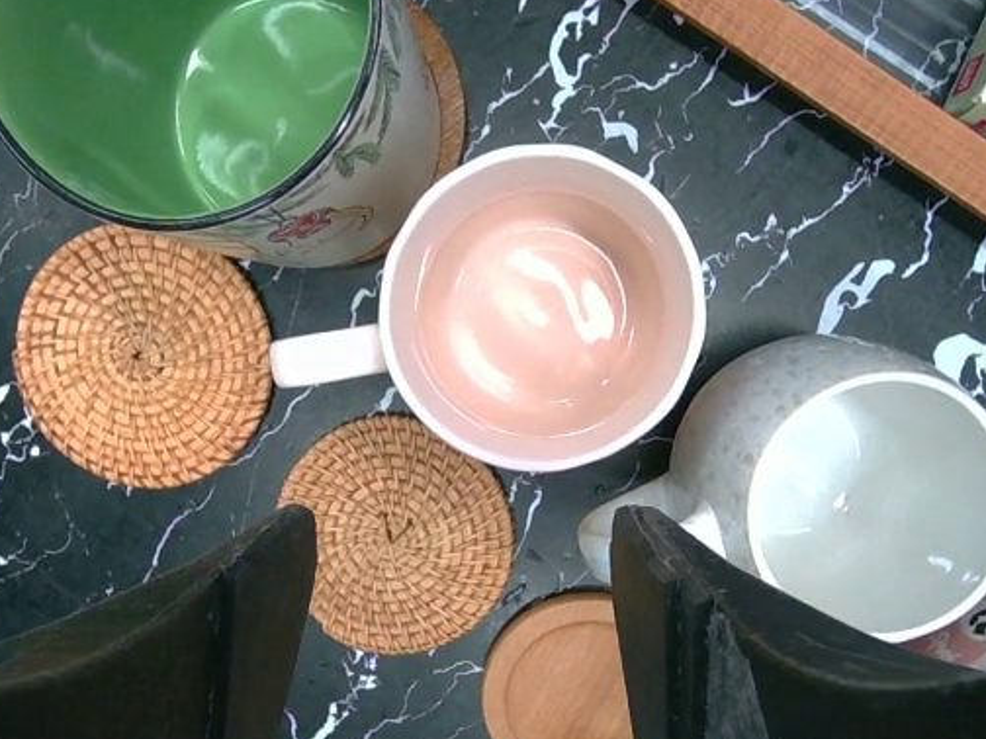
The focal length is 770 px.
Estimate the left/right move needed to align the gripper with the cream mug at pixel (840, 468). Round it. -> Right 14 cm.
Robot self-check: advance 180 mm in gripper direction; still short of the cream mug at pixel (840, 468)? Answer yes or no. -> No.
